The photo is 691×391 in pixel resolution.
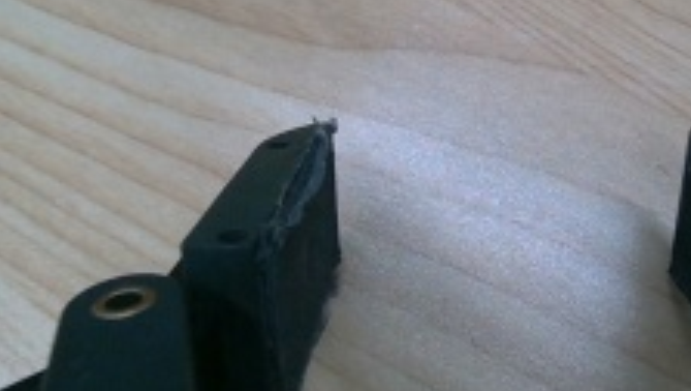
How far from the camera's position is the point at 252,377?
73 millimetres

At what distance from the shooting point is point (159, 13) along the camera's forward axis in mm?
138

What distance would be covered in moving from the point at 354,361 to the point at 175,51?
0.069 metres

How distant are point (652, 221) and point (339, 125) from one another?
0.184 feet

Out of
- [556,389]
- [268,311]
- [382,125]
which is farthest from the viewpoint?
[382,125]

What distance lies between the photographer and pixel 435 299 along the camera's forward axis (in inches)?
4.12

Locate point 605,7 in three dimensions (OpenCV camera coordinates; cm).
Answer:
(5.1, -3.7, 12.5)

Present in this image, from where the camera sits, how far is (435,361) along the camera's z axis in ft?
0.330

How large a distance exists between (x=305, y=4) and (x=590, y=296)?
0.255 feet

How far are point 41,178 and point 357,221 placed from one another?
2.17 inches

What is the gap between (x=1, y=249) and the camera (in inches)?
4.69

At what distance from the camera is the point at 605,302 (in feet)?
0.329

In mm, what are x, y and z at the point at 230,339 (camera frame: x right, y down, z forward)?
(-11, 15, 72)

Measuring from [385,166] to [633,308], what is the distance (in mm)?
47

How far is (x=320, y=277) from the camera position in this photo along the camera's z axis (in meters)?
0.093

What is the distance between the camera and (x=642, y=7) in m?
0.124

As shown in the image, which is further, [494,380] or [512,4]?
[512,4]

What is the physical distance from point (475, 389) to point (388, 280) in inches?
0.83

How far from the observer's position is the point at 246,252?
6.9cm

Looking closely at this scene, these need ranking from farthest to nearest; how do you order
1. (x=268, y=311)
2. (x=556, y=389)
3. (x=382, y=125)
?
(x=382, y=125)
(x=556, y=389)
(x=268, y=311)

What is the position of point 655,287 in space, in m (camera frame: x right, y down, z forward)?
(0.048, 0.014, 0.100)
